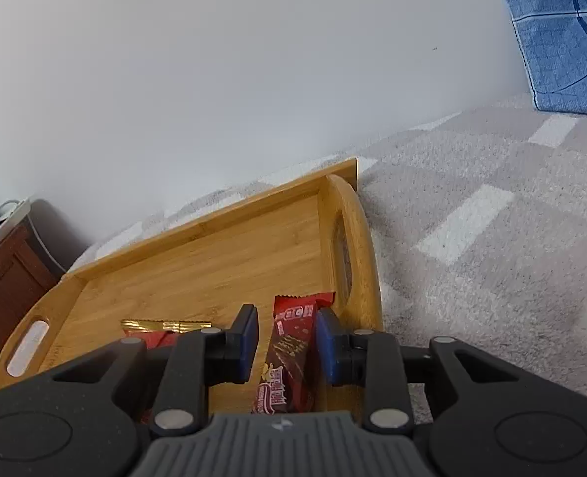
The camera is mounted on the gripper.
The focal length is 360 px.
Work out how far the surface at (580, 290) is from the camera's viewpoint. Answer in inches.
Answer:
around 5.9 inches
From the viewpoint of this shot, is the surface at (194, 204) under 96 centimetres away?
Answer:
yes
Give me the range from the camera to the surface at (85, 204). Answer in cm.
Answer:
around 57.1 centimetres
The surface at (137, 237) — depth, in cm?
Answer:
around 48.6 centimetres
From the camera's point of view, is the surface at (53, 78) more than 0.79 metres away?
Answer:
no
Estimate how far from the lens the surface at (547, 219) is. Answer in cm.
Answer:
around 20.0 centimetres
